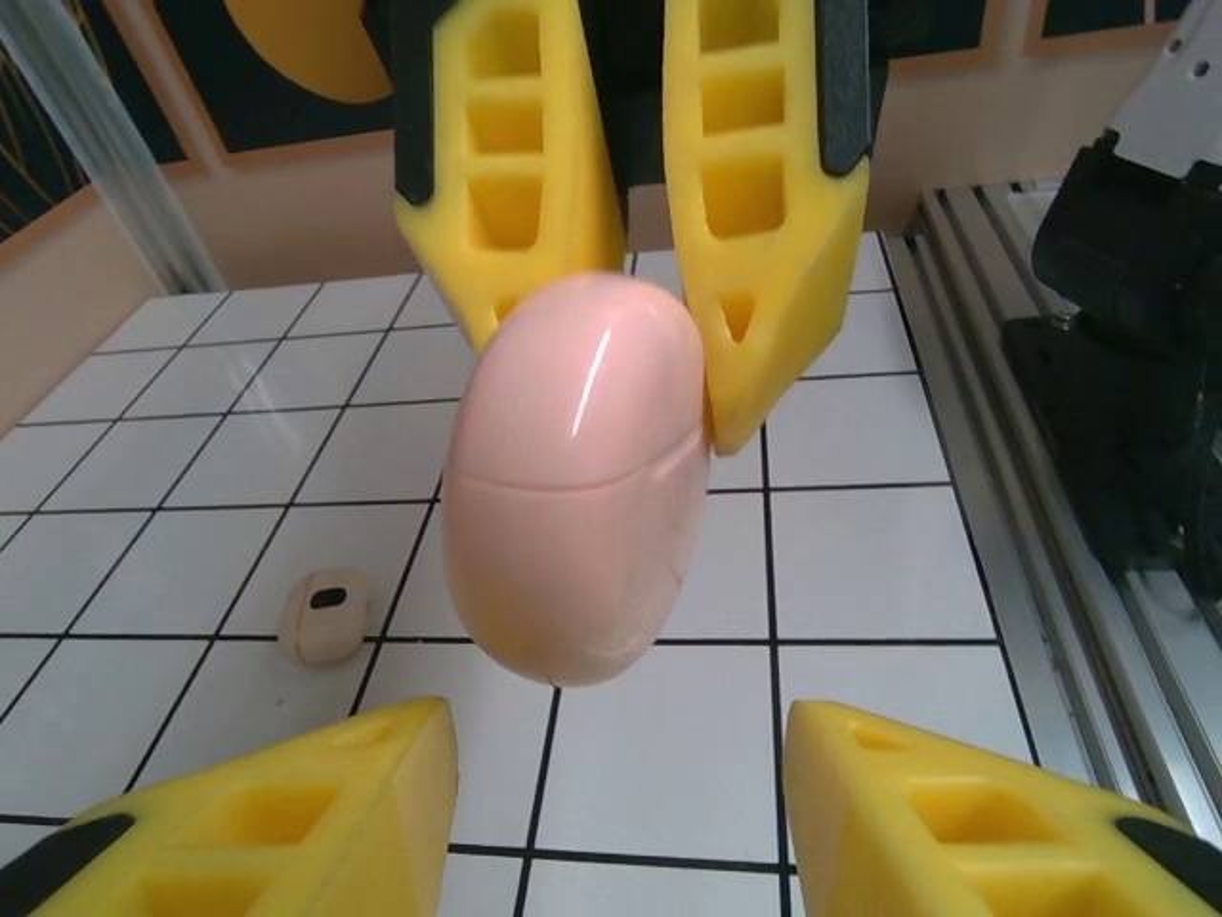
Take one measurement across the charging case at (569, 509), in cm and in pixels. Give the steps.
True size ≈ 4.4 cm
Edge pixels: (539, 678), (613, 274)
Apparent size = √((613 − 539)² + (678 − 274)²) = 411 px
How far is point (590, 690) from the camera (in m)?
0.35
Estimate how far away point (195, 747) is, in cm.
36.3
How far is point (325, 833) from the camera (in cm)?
6.1
